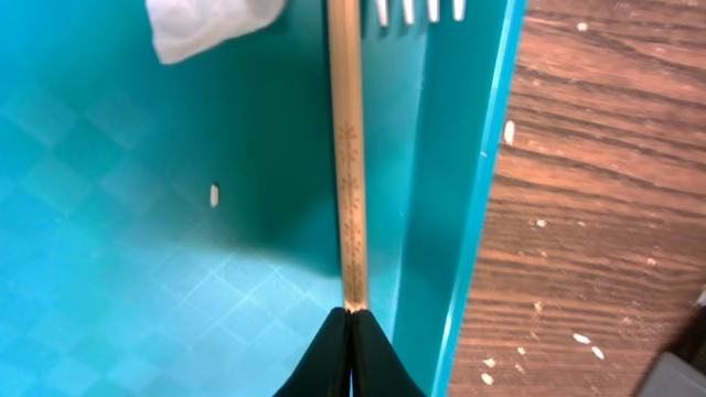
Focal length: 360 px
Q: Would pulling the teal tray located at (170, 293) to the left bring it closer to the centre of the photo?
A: no
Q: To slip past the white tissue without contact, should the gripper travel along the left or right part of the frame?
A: right
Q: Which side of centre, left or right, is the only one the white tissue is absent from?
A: right
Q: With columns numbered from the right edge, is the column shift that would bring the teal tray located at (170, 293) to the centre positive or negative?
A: negative
